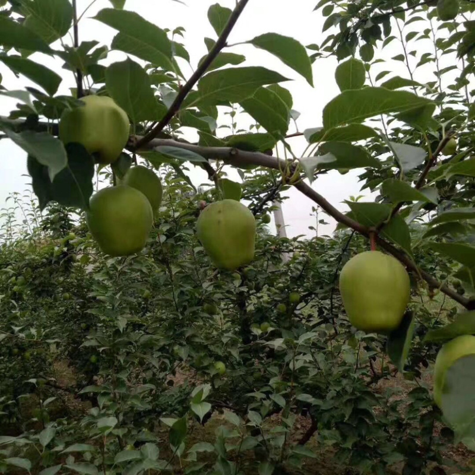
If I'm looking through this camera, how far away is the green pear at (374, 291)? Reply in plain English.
Somewhere near 67.2 centimetres.
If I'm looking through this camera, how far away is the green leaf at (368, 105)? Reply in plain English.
Somewhere near 64.4 centimetres.
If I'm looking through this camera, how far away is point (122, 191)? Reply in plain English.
Somewhere near 68.0 centimetres.
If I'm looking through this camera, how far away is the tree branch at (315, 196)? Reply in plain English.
Somewhere near 68.4 centimetres.
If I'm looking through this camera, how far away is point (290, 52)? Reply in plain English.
Somewhere near 63.6 centimetres.
